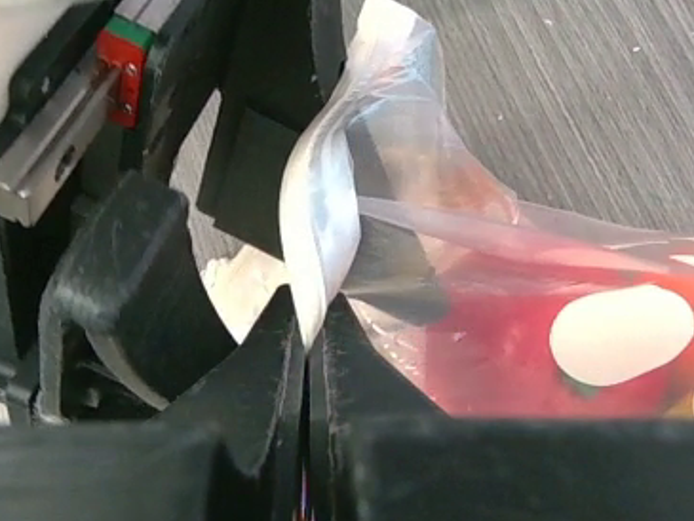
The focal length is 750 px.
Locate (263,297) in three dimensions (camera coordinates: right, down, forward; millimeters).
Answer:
(-35, 15, 315)

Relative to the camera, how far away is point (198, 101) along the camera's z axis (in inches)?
5.94

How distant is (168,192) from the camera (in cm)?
10.2

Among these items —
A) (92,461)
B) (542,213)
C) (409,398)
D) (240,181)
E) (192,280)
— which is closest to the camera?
(92,461)

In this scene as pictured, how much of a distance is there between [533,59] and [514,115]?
0.030 meters

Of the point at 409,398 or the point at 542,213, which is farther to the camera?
the point at 542,213

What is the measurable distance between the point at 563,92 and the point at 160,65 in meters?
0.273

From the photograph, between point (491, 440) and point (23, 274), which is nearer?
point (491, 440)

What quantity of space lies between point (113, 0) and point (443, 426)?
0.101 meters

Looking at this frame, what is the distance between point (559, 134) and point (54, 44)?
0.279 meters

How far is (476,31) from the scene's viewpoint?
0.362 m

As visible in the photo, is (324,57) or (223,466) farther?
(324,57)

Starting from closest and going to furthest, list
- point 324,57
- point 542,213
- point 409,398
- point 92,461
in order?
point 92,461, point 409,398, point 324,57, point 542,213

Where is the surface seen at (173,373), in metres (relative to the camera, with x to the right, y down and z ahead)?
(-0.027, 0.018, 0.118)

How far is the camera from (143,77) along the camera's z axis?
11.6cm

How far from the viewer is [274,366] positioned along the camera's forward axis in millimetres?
101

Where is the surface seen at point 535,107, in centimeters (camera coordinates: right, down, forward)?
(8.8, -7.2, 34.9)

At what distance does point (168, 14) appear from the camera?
0.384ft

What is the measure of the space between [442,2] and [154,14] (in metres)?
0.278

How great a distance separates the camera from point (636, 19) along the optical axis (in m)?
0.351

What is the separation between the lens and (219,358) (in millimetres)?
136

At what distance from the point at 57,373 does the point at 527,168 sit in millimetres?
270

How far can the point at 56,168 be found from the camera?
4.28 inches
